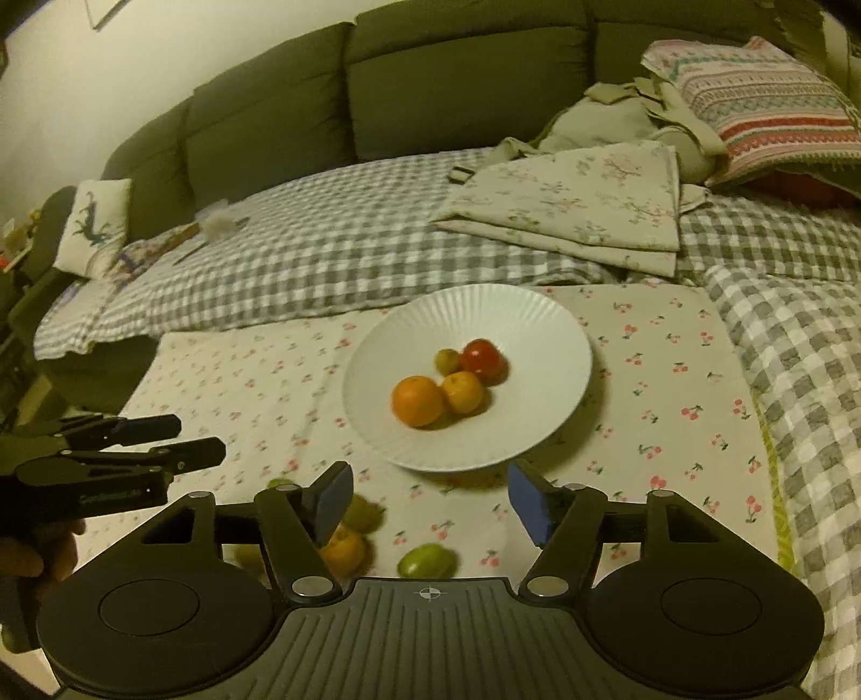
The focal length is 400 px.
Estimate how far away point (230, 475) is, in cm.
35.3
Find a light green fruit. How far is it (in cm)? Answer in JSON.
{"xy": [363, 516], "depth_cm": 27.6}
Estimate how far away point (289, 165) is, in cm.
88.3
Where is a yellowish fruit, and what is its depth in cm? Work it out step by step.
Position in the image: (464, 390)
Opposite edges: (455, 373), (474, 411)
Size in the image = √((474 - 455)² + (411 - 373)²) = 42 px
True size ≈ 3.4 cm
Distance = focal length × true size / size in the image = 400 × 3.4 / 42 = 32.4 cm
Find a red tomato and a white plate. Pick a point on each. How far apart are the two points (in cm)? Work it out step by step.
Red tomato: pixel (479, 358), depth ≈ 33.7 cm
White plate: pixel (542, 341), depth ≈ 34.2 cm
Gap in the image plane ≈ 5.8 cm
Depth gap = 34.2 - 33.7 = 0.5 cm
Straight-line distance = √(gap in the image plane² + depth gap²) = √(5.8² + 0.5²) = 5.8 cm
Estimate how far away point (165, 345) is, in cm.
56.0
